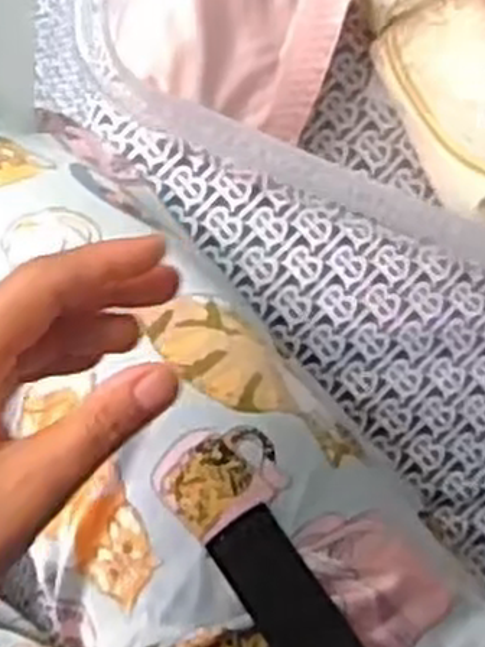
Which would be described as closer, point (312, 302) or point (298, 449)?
point (298, 449)

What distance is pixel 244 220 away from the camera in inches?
23.11

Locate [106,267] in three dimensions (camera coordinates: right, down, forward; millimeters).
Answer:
(-43, -18, 338)

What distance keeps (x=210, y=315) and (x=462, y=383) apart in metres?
0.177

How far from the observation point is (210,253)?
1.924ft

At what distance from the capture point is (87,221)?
511mm

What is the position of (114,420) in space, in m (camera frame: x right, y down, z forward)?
(-0.038, 0.029, 0.324)

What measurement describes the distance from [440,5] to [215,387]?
0.241 meters

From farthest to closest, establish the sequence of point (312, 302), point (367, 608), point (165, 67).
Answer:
point (312, 302) > point (165, 67) > point (367, 608)

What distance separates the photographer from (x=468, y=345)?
23.73 inches

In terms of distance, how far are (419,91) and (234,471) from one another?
0.756 ft

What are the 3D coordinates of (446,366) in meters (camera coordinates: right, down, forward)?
(0.114, 0.024, 0.601)

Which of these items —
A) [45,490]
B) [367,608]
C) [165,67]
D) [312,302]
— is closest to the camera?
[45,490]

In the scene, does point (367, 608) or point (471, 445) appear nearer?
point (367, 608)

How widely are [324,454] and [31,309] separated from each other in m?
0.202

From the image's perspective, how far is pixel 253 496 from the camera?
472 mm

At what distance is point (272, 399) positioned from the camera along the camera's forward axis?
1.604ft

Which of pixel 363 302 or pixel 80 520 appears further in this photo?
pixel 363 302

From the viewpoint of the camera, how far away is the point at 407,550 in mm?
490

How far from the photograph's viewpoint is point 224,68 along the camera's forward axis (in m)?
0.545

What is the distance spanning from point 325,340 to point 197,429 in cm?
13.9

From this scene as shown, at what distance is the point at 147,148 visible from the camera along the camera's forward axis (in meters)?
0.582

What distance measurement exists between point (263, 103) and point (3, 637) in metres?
0.305
